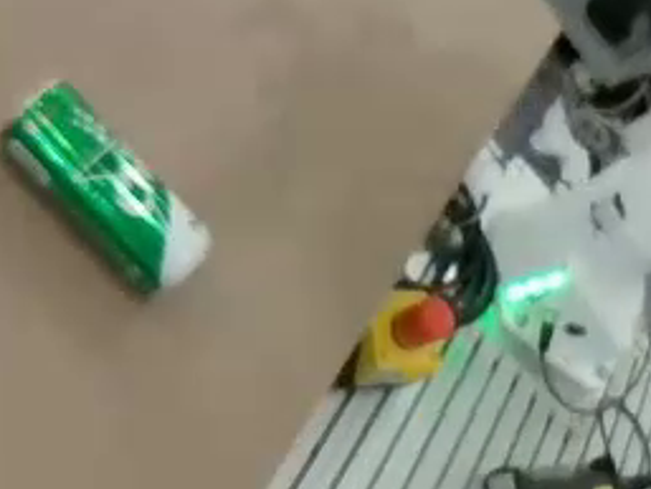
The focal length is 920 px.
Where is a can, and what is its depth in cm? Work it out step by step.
Location: (59, 145)
Opposite edges: (72, 223), (138, 160)
Apparent size = sqrt((138 - 72)^2 + (223 - 160)^2) = 91 px
Actual size: about 5.1 cm
Depth = focal length * actual size / apparent size = 920 * 5.1 / 91 = 51.6 cm
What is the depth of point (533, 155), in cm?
253.5
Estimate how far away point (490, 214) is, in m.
0.959
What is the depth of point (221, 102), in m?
0.621
